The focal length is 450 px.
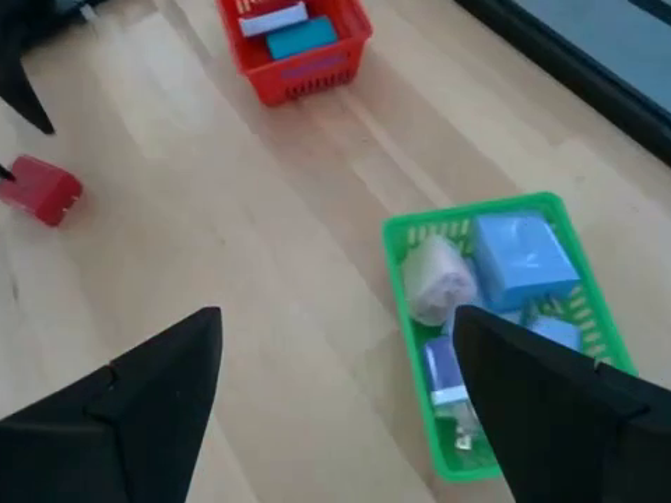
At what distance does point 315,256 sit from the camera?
35.0 centimetres

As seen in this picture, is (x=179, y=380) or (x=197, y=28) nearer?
(x=179, y=380)

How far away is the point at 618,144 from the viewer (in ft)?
1.22

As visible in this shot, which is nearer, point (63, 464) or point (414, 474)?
point (63, 464)

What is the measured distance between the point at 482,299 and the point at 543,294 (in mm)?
34

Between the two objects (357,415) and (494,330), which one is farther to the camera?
(357,415)

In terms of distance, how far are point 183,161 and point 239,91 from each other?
3.51 inches

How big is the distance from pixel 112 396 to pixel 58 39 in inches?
21.94

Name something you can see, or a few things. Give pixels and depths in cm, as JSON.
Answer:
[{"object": "red block", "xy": [42, 189], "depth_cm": 35.8}, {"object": "green basket", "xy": [597, 316], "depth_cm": 26.7}]

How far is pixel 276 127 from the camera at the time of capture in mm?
403

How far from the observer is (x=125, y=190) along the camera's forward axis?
1.266 ft

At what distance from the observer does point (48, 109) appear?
1.419 ft

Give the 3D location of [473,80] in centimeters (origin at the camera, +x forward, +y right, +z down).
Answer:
(40.9, 12.1, -15.1)

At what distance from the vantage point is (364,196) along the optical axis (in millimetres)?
369

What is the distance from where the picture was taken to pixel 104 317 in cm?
33.9

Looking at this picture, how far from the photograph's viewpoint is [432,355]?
9.85 inches

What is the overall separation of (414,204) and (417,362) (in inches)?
5.55

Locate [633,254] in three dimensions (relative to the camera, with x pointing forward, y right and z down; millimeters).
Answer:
(335, 210, 2)
